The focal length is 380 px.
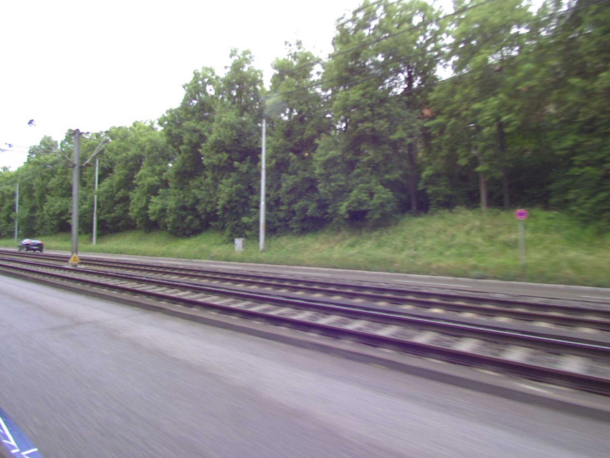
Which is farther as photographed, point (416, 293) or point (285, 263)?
point (285, 263)

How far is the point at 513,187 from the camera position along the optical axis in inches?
1161

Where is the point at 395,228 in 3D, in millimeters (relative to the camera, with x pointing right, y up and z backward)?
(5732, 36, -24257)

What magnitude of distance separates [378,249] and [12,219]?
7308cm

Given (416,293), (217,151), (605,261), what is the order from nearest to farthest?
1. (416,293)
2. (605,261)
3. (217,151)

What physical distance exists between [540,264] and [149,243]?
3519cm

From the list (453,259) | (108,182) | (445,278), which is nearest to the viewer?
(445,278)

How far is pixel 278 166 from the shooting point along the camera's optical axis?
31354mm

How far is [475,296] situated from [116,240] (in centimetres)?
4576

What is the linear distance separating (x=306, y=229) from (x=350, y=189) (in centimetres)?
513

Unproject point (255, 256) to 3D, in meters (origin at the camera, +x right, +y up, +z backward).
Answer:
(-3.46, -1.91, -26.91)

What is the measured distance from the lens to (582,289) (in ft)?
47.6

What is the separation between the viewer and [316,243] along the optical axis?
2668 centimetres

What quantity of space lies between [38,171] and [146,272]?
2565 inches

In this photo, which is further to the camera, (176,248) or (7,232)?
(7,232)

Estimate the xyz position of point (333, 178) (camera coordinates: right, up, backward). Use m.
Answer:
(1.91, 3.26, -25.42)

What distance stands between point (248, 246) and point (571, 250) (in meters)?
21.3

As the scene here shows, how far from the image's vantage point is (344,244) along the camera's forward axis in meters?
24.2

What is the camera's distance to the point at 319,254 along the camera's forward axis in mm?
24455

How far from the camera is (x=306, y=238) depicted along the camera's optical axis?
27.9 metres

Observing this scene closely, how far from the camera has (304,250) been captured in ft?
84.2

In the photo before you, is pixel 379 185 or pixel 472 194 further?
pixel 472 194

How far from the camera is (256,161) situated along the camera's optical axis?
34885mm
